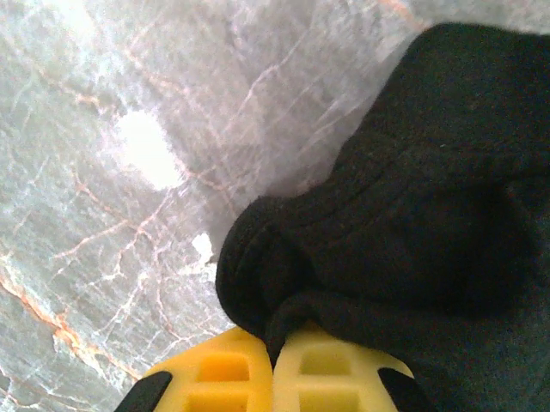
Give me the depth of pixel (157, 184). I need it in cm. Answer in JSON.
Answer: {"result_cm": 8.4}
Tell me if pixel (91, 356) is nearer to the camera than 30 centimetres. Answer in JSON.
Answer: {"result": true}
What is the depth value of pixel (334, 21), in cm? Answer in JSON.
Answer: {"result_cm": 6.7}
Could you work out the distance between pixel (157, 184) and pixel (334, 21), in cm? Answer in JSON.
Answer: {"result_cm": 5.4}
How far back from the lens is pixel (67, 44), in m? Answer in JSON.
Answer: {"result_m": 0.073}
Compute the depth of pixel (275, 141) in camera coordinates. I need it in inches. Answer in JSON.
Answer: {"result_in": 3.0}
